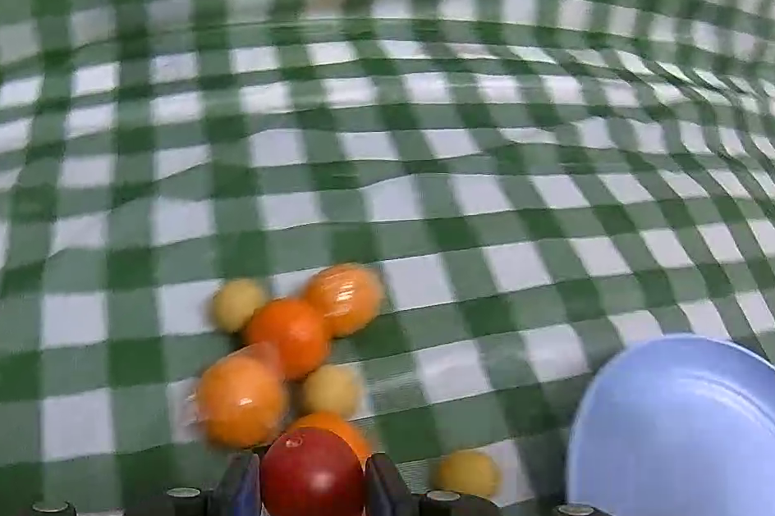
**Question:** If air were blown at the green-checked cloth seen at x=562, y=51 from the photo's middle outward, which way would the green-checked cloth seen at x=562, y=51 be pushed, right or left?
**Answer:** Right

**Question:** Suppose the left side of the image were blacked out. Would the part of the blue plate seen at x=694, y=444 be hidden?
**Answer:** No

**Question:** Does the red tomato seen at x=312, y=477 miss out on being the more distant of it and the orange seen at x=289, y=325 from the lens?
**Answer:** Yes

